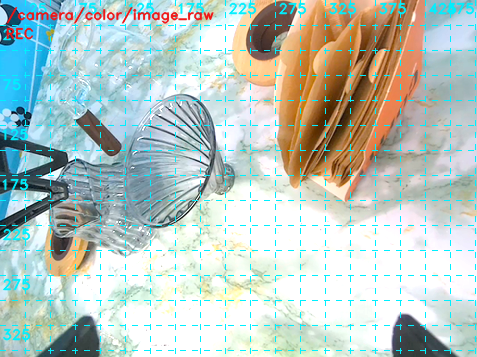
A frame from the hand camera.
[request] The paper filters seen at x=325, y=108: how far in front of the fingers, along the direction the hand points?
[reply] about 0.122 m
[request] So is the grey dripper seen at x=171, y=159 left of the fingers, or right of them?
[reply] left
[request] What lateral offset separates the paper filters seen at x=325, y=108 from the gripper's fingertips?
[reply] right by 0.053 m
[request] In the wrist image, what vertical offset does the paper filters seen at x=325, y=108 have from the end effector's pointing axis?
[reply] up by 0.029 m
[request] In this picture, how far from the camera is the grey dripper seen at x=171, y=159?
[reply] about 0.304 m
